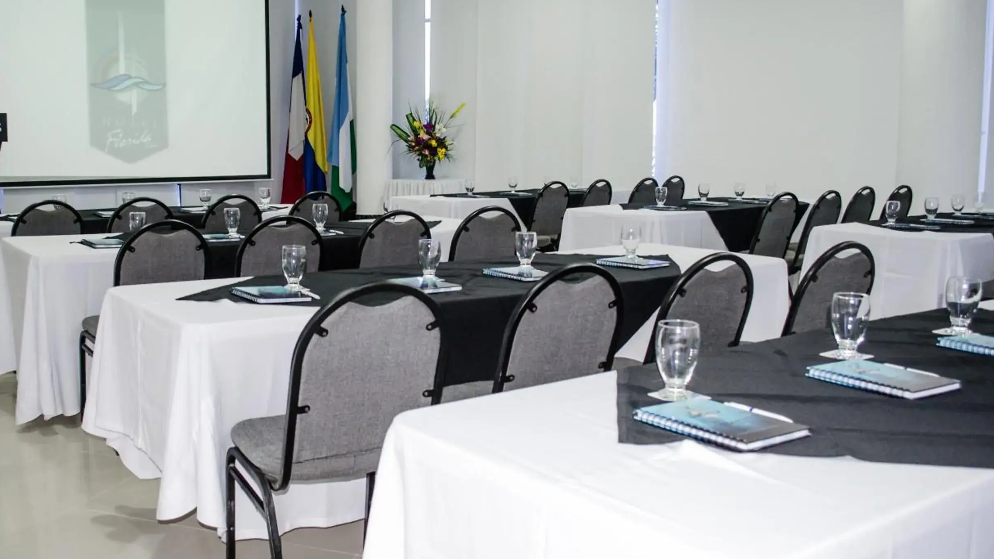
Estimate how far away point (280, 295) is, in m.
2.990
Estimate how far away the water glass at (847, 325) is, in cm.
204.3
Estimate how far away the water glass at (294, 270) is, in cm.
295.9
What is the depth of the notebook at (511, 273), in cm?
337.1
